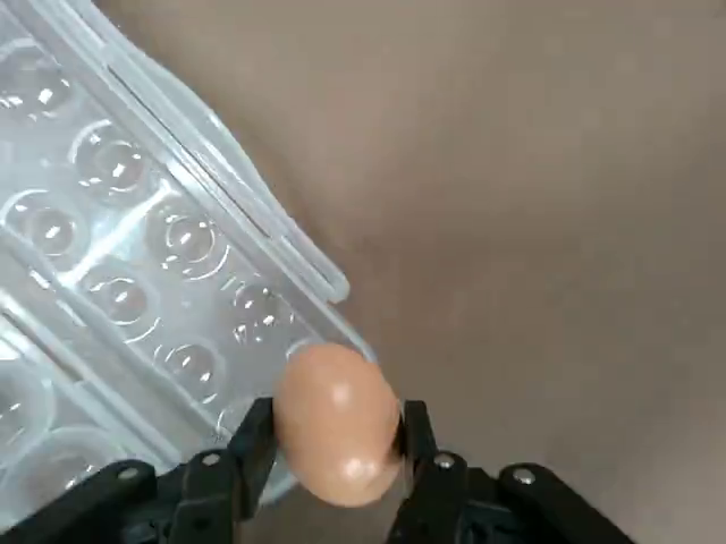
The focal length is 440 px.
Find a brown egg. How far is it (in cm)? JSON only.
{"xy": [336, 405], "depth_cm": 13.7}
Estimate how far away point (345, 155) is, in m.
0.225
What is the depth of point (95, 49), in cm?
19.2
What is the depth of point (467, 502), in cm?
9.2
